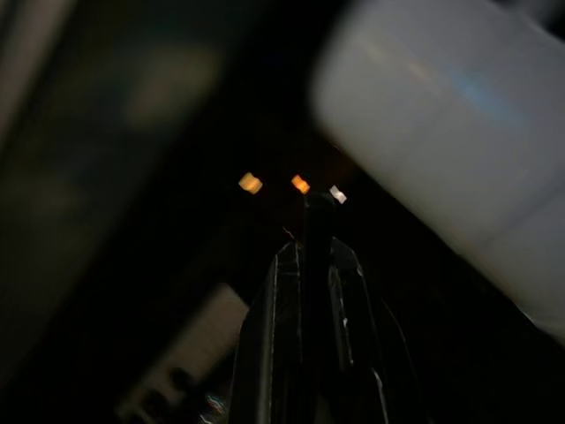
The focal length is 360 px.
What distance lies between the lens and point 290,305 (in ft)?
0.24

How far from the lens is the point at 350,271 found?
0.08 metres

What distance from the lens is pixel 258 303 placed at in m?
0.08

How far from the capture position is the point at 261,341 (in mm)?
68

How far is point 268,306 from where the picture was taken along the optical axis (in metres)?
0.07
